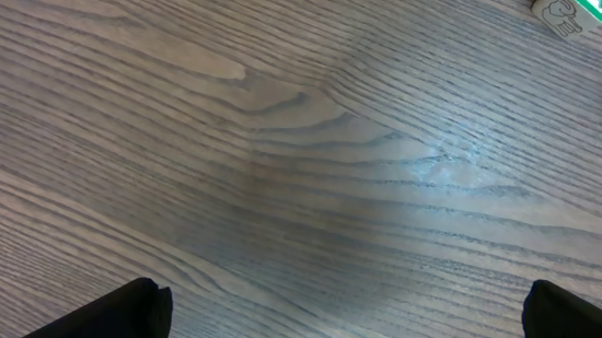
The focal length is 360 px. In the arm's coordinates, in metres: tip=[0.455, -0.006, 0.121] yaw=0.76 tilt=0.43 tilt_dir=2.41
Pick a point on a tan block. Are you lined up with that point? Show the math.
Tan block: pixel (557, 10)
Where the gripper would land: (339, 223)
Offset right in the image ≈ 0.118 m
Offset up in the image ≈ 0.123 m
Image right, in the arm's axes = (cos(yaw), sin(yaw)) = (cos(0.76), sin(0.76)) = (0.725, 0.689)
Image up, in the arm's axes = (-sin(yaw), cos(yaw)) = (-0.689, 0.725)
Move = offset right × image right + offset up × image up = 0.118 × (0.725, 0.689) + 0.123 × (-0.689, 0.725) = (0.001, 0.170) m
Goal = tip + move = (0.455, -0.006) + (0.001, 0.170) = (0.456, 0.164) m
Length of the move = √(0.001² + 0.170²) = 0.170 m
Lined up (within 0.02 m)? 0.170 ≥ 0.02, so no
